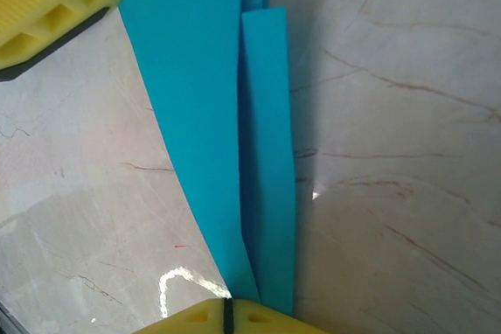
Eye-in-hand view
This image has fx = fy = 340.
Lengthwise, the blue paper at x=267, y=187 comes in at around 6.4 cm.
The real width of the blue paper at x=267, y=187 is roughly 1.1 cm.
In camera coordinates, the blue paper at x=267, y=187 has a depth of 7.1 cm.
